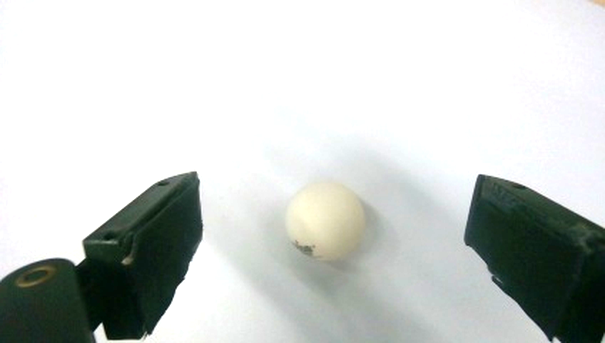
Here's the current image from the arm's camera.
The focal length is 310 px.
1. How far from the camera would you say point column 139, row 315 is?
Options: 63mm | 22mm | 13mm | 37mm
63mm
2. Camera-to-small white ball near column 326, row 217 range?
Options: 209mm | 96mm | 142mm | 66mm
142mm
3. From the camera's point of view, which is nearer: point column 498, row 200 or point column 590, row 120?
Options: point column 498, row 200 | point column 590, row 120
point column 498, row 200
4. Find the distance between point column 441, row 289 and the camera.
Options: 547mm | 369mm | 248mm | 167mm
167mm
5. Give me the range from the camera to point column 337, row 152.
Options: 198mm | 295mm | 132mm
198mm
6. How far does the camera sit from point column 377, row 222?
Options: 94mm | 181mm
181mm
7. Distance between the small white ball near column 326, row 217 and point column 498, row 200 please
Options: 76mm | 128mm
76mm
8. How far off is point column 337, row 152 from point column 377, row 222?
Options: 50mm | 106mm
50mm
